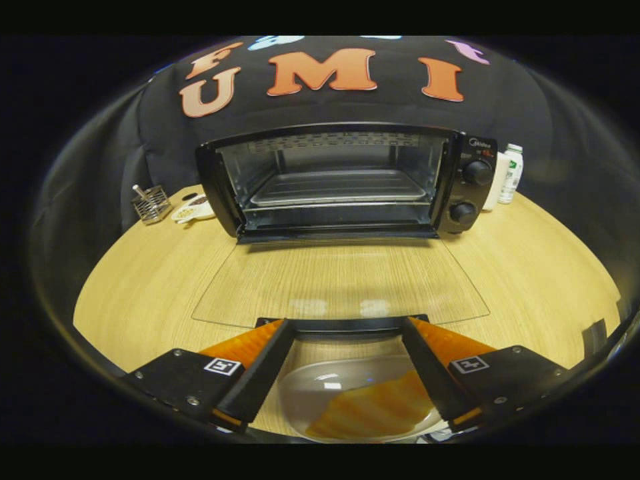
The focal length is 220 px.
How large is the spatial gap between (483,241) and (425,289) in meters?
0.167

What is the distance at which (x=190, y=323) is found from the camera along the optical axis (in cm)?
20.8

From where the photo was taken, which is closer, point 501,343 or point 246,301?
point 501,343

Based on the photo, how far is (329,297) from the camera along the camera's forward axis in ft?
0.753

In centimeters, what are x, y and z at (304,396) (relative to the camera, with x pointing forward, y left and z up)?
(12.4, 1.7, -13.5)

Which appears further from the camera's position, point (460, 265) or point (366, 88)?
point (366, 88)

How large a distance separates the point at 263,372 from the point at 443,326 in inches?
6.84

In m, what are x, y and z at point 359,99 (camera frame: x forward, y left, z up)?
(0.624, -0.121, 0.593)

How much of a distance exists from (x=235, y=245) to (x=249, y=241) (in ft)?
0.152

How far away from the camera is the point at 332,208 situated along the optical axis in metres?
0.292

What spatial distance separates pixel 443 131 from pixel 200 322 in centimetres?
37.1

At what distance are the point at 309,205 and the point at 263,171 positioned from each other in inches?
5.74

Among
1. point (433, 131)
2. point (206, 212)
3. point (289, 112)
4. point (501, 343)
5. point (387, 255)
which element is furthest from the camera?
point (289, 112)

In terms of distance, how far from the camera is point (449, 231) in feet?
0.891

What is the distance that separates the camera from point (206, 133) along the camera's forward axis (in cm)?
76.5

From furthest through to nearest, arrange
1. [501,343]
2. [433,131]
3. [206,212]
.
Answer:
[206,212]
[433,131]
[501,343]

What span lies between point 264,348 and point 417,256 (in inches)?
9.33

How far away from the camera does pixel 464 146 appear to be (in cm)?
18.2

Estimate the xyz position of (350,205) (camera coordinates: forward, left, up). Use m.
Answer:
(0.283, -0.039, 0.052)

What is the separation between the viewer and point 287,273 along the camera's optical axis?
0.270 metres

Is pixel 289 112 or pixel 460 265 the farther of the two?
pixel 289 112

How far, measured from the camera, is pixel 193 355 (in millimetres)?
77

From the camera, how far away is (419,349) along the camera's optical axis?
0.329ft
